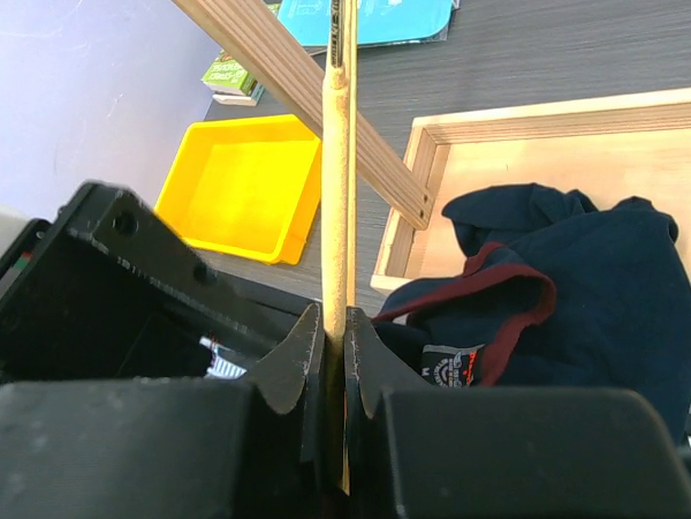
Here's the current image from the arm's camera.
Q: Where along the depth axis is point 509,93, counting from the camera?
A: 23.3 inches or so.
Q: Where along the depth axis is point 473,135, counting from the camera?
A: 22.7 inches or so.
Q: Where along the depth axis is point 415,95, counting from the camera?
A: 27.0 inches or so.
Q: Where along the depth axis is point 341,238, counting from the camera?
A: 4.3 inches or so.
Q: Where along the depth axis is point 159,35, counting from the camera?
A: 36.3 inches or so.
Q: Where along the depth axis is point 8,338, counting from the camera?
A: 5.0 inches or so.
